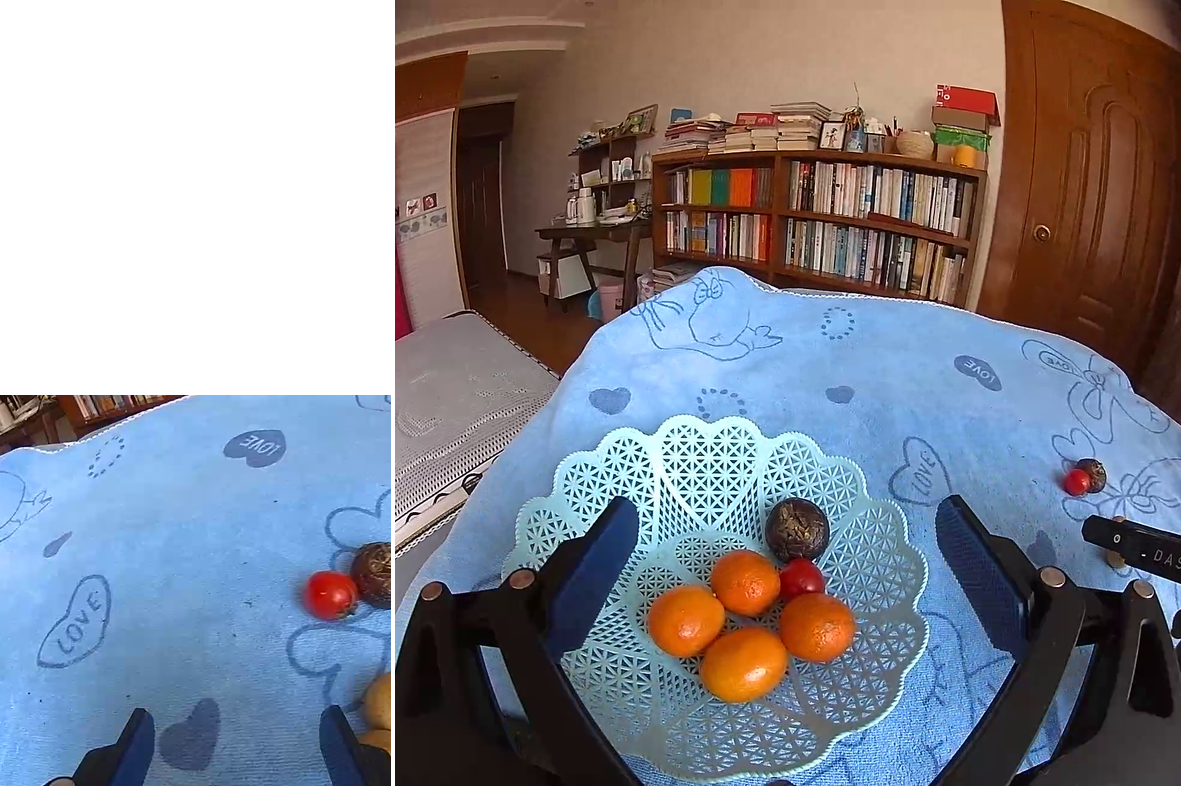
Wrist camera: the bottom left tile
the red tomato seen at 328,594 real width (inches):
1.1
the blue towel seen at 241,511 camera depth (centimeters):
27.0
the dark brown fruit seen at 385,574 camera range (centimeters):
17.7
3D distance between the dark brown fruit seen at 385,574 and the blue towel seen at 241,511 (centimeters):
13.1
